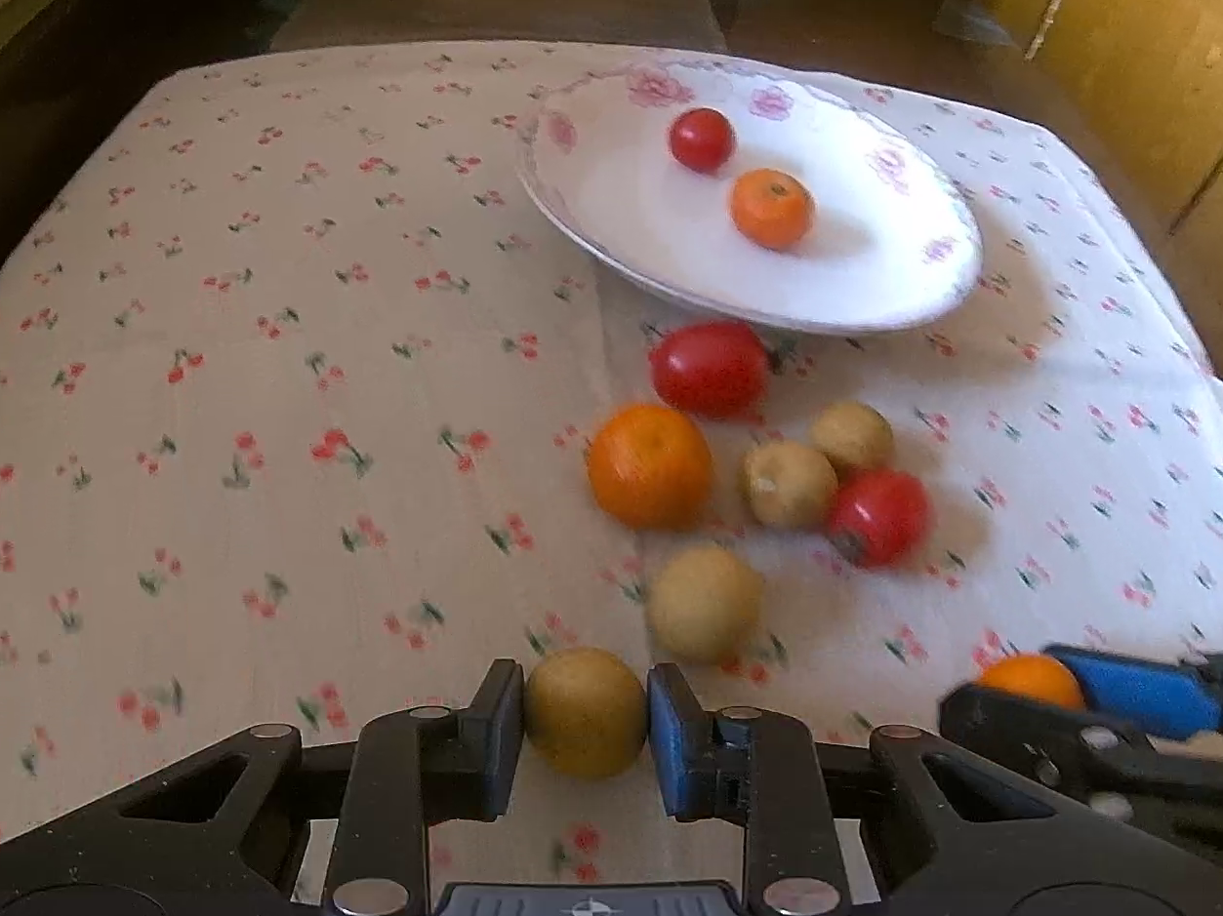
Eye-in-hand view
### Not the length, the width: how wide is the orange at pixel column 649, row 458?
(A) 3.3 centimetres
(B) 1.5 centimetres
A

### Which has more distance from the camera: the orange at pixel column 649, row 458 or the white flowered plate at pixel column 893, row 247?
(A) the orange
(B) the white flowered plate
B

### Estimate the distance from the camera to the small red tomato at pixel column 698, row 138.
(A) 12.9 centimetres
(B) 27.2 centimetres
B

